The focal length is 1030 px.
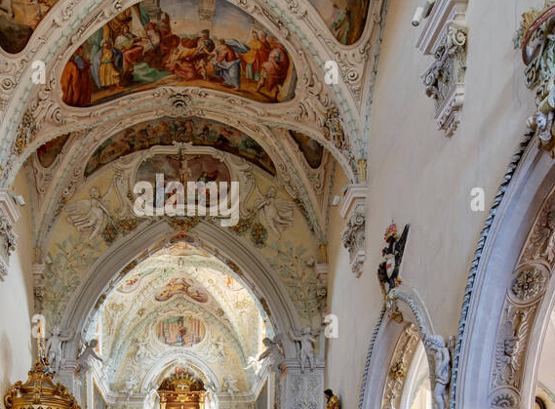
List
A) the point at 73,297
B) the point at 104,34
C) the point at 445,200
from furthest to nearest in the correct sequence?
the point at 73,297 → the point at 104,34 → the point at 445,200

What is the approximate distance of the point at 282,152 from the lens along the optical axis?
1972cm

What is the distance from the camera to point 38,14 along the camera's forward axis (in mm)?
14905

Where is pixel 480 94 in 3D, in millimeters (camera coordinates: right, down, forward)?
(1963, -1068, 10328)

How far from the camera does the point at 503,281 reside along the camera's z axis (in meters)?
9.67

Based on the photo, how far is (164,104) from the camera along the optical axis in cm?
1860

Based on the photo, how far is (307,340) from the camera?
20447 millimetres

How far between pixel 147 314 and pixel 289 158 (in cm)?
1552

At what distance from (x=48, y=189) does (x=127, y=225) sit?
7.57ft

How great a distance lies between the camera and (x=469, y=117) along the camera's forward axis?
1061 cm

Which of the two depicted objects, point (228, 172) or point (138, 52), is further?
point (228, 172)

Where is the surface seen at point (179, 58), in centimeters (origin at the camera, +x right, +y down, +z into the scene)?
(-167, -249, 1765)

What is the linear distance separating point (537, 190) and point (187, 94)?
34.1 feet

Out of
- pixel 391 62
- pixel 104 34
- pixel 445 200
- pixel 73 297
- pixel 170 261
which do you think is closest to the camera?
pixel 445 200

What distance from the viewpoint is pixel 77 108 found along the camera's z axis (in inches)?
692

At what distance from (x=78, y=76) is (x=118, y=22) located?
1.22m

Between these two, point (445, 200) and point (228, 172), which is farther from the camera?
point (228, 172)

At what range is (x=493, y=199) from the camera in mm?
9490

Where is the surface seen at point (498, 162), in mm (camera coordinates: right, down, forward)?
(1978, -371, 9516)

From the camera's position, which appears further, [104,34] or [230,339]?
[230,339]

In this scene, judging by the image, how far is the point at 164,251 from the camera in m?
29.0

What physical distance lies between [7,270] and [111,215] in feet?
15.7

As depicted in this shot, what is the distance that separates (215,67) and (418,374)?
6295mm
